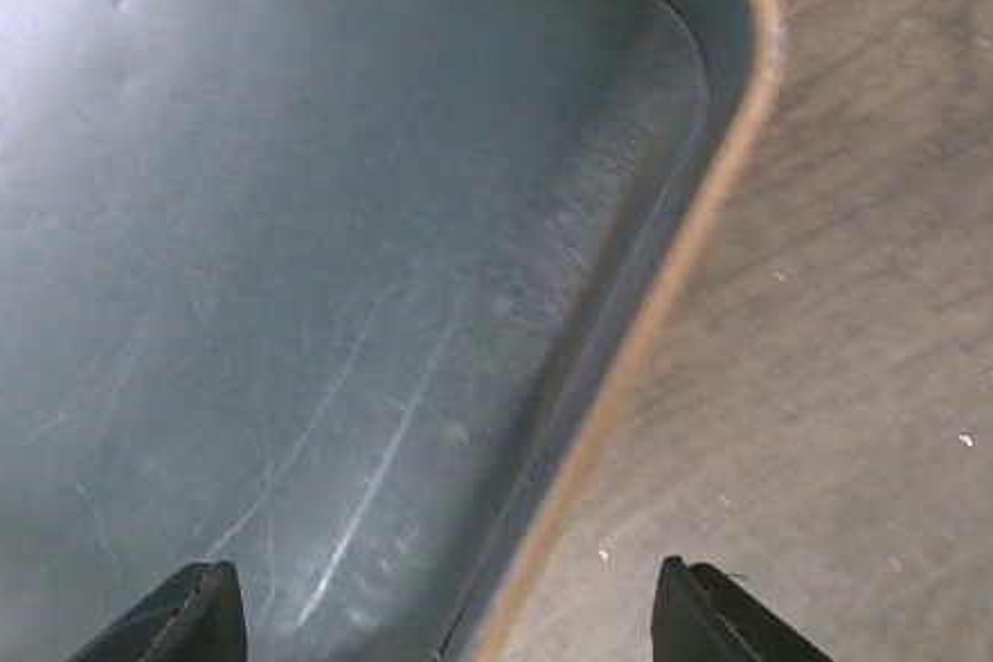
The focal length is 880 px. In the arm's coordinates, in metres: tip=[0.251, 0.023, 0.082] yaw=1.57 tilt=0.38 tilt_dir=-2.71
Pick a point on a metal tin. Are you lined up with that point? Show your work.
Metal tin: at (235, 145)
Where the gripper would land: (507, 455)
Error right in the image ≈ -0.051 m
Error up in the image ≈ 0.057 m
Image right, in the arm's axes = (cos(yaw), sin(yaw)) = (cos(1.57), sin(1.57)) = (0.001, 1.000)
Image up, in the arm's axes = (-sin(yaw), cos(yaw)) = (-1.000, 0.001)
Move = error right × image right + error up × image up = -0.051 × (0.001, 1.000) + 0.057 × (-1.000, 0.001) = (-0.057, -0.051) m
Target = tip + move = (0.251, 0.023) + (-0.057, -0.051) = (0.194, -0.028) m
Length of the move = √((-0.057)² + (-0.051)²) = 0.076 m
Lined up (within 0.02 m)? 0.076 ≥ 0.02, so no
